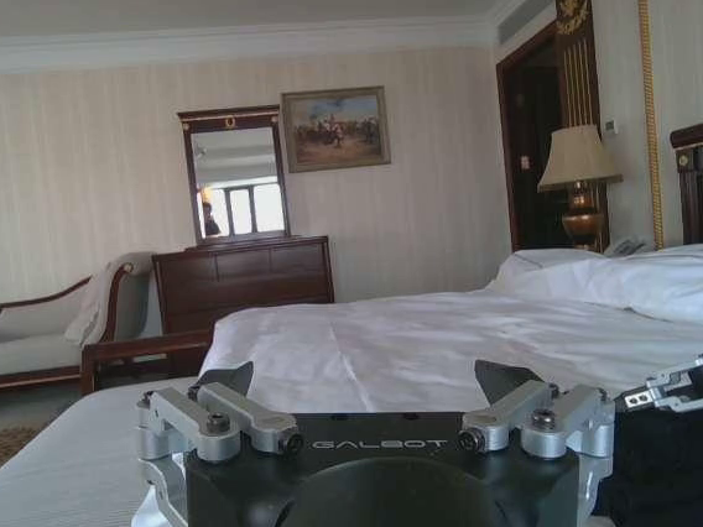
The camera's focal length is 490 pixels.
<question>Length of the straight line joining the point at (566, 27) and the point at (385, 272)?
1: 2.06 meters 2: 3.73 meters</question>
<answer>1</answer>
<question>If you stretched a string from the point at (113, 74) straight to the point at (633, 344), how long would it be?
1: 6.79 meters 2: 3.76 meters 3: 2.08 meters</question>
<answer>2</answer>
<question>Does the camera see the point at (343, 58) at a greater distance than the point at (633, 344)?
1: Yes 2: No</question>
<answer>1</answer>
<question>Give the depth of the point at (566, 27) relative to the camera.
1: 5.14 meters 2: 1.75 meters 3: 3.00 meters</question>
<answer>3</answer>
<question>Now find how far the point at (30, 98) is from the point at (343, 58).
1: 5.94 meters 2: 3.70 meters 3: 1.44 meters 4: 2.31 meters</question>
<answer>4</answer>
